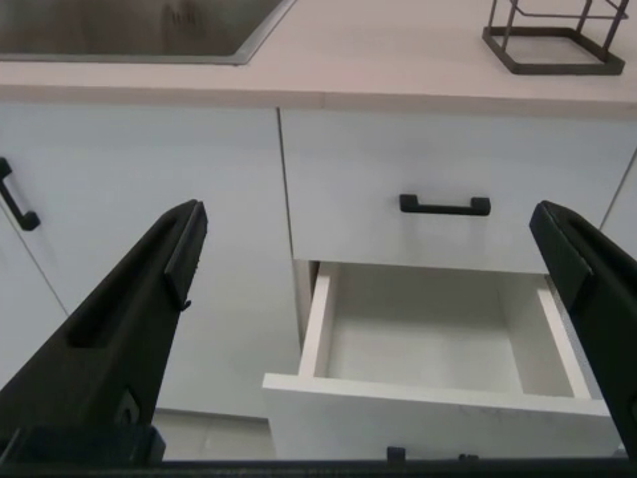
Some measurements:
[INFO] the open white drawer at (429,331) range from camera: 71 centimeters
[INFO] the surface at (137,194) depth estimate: 56 centimeters
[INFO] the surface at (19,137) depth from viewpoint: 53 centimeters
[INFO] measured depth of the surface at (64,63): 52 centimeters
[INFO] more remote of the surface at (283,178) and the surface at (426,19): the surface at (426,19)
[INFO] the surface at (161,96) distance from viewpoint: 46 centimeters
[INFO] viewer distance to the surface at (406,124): 46 centimeters
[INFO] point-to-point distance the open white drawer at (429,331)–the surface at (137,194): 48 centimeters
